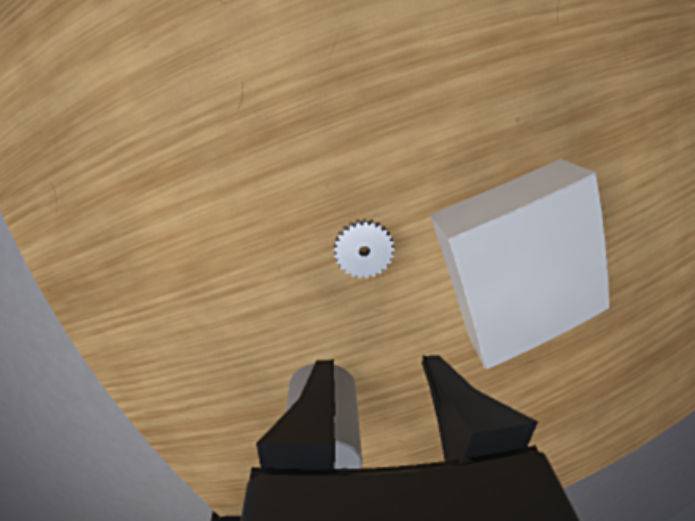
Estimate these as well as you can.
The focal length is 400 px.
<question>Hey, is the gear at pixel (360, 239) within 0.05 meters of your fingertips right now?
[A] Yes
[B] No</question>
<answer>B</answer>
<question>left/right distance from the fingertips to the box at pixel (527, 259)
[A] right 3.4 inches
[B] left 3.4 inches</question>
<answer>A</answer>
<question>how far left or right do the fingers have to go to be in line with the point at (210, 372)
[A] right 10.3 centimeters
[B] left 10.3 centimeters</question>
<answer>B</answer>
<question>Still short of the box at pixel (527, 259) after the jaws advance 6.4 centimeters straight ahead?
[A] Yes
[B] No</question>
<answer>B</answer>
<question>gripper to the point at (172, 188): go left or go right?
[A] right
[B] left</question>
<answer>B</answer>
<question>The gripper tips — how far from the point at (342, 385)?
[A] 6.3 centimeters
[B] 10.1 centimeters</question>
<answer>B</answer>
